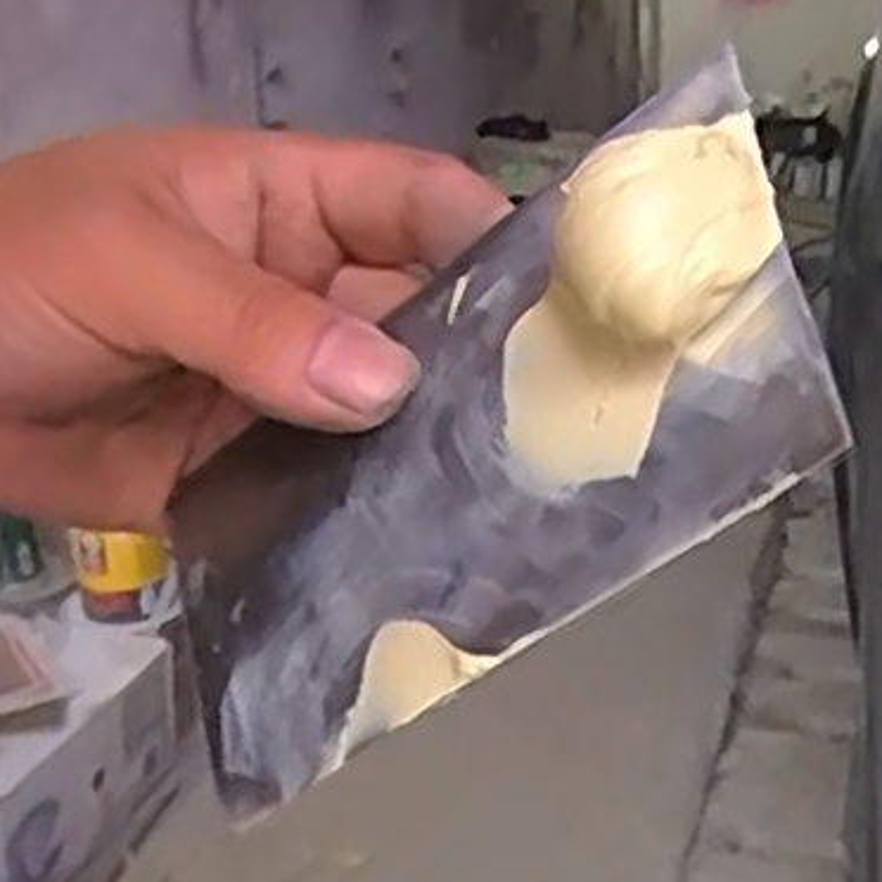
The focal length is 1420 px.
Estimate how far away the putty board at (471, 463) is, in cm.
23.1
